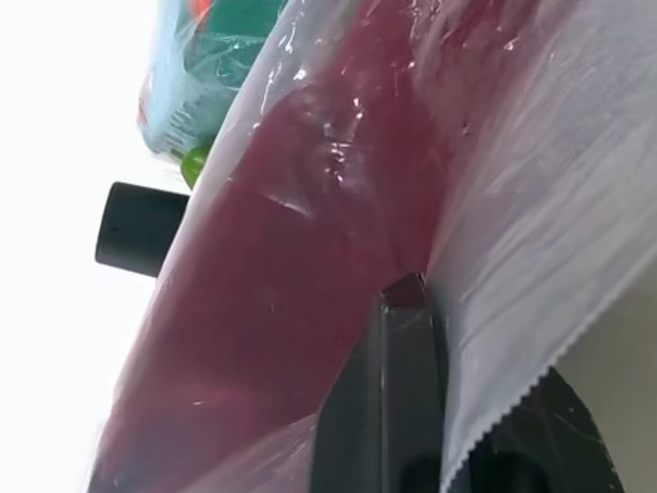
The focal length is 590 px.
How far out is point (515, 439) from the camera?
64mm

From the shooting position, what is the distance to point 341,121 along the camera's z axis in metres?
0.131

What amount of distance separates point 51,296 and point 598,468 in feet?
1.950

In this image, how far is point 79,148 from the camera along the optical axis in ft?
1.950

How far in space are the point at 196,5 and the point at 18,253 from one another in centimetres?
37.3

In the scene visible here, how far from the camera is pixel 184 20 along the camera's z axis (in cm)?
32.7

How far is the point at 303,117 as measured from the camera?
5.22 inches

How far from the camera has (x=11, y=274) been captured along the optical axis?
57.6 centimetres

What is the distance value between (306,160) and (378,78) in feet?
0.080

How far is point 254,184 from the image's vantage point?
0.131 metres

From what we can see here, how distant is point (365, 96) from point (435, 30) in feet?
0.067

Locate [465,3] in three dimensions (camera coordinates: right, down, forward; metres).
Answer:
(0.028, -0.050, 0.120)

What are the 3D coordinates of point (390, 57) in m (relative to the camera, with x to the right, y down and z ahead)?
(0.014, -0.042, 0.131)

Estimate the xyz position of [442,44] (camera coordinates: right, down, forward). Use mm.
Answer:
(24, -42, 123)

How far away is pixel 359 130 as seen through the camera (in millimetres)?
129

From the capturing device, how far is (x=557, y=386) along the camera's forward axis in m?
0.071
